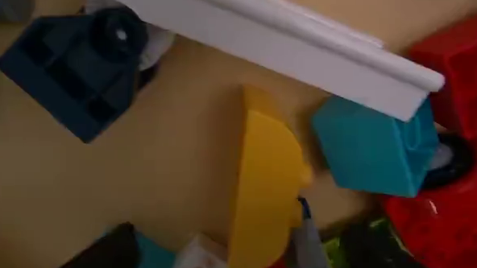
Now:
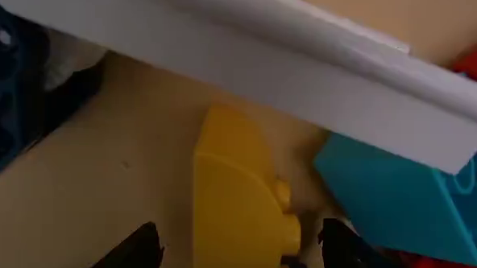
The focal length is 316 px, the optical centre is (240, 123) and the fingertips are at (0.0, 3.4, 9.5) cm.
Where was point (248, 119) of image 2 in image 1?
[265, 94]
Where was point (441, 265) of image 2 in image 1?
[405, 201]
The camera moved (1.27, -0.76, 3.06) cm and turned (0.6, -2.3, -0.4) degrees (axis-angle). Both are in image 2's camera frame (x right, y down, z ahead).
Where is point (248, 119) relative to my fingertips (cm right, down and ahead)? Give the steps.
Match in image 1: (265, 94)
Lens distortion: small
Corrected for the turn = (265, 94) rotated by (-0.6, 2.3, 0.4) degrees = (278, 97)
Disparity in x = 278 − 248 = 30 px
Pixels from centre = 278 − 240 = 38 px
Depth = (focal length × move right − pixels from centre × move ahead) / disparity = (316 × 1.27 − 38 × 3.06) / 30 = (401.32 − 116.28) / 30 = 285.04 / 30 = 9.5 cm
Right of the camera = (x − centre x) × depth / focal length = (248 − 240) × 9.5 / 316 = 0.2 cm
Down from the camera = (y − centre y) × depth / focal length = (119 − 123) × 9.5 / 316 = -0.1 cm
Offset = (right, down, depth) − fingertips = (0.2, -0.1, 9.5) − (0.0, 3.4, 9.5) = (0.2, -3.5, 0.0) cm
Would closing now pinch that exact spot? no
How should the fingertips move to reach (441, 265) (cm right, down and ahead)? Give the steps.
Match in image 1: (405, 201)
Lens distortion: small
Corrected for the turn = (405, 201) rotated by (-0.6, 2.3, 0.4) degrees = (421, 208)
Disparity in y = 208 − 265 = -57 px
Pixels from centre = 208 − 123 = 85 px
Depth = (focal length × move down − pixels from centre × move ahead) / disparity = (316 × (-0.76) − 85 × 3.06) / (-57) = (-240.16 − 260.1) / (-57) = -500.26 / (-57) = 8.8 cm
Right of the camera = (x − centre x) × depth / focal length = (441 − 240) × 8.8 / 316 = 5.6 cm
Down from the camera = (y − centre y) × depth / focal length = (265 − 123) × 8.8 / 316 = 4.0 cm
Offset = (right, down, depth) − fingertips = (5.6, 4.0, 8.8) − (0.0, 3.4, 9.5) = (5.6, 0.6, -0.7) cm
Would closing now pinch that exact spot? no
